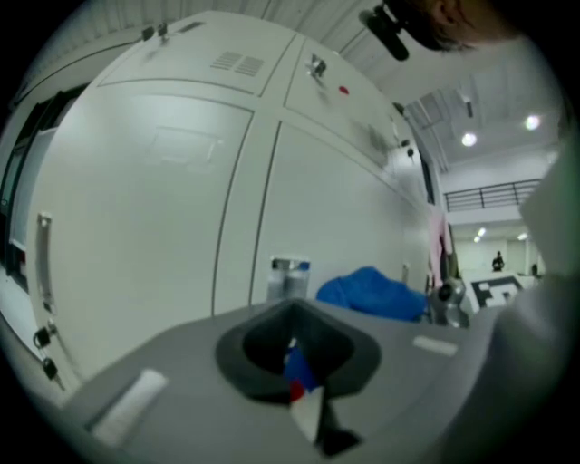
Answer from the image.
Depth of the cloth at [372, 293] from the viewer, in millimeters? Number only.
107
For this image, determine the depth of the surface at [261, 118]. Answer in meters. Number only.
0.12
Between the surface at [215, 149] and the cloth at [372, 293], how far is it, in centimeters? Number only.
19
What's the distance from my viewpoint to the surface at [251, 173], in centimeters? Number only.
12
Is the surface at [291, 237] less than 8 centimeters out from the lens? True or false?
false
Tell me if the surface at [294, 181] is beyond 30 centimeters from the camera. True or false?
false
